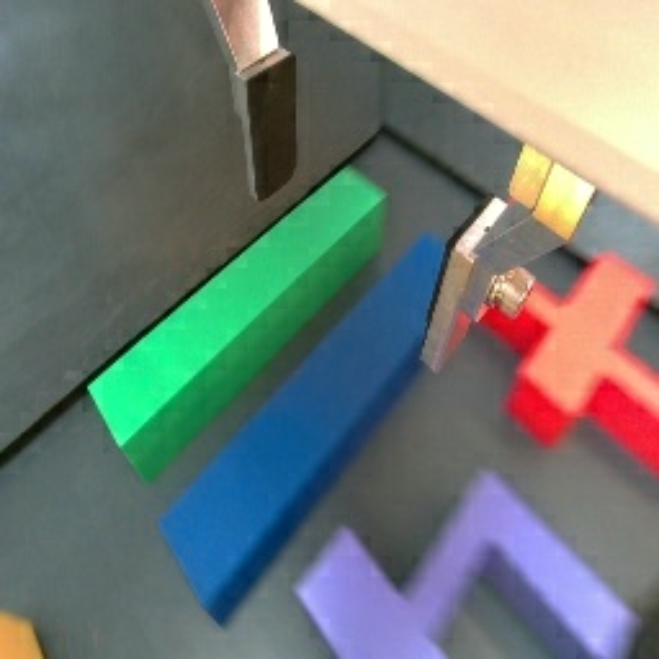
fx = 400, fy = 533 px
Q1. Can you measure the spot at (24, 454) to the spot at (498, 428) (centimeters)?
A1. 27.6

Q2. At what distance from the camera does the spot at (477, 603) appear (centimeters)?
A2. 19.2

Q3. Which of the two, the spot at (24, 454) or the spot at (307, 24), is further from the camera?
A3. spot at (307, 24)

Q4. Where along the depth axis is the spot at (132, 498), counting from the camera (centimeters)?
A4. 21.9

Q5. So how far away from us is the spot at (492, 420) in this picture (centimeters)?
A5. 23.7

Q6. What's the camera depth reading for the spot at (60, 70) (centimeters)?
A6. 23.6

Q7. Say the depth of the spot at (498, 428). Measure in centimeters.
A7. 23.5

